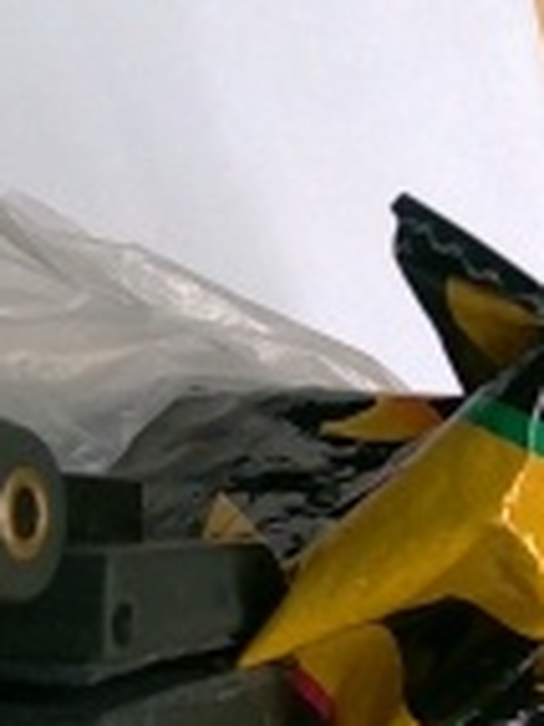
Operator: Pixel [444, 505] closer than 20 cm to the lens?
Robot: Yes.
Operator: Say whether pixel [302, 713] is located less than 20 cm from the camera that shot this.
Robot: Yes.
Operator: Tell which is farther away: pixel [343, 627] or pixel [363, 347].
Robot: Pixel [363, 347].
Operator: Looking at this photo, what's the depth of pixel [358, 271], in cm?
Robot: Approximately 34.6 cm.
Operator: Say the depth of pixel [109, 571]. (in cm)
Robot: Approximately 7.7 cm.
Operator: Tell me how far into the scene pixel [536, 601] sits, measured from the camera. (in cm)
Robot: Approximately 9.3 cm.
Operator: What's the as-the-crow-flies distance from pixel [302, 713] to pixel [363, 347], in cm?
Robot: Approximately 24.6 cm.
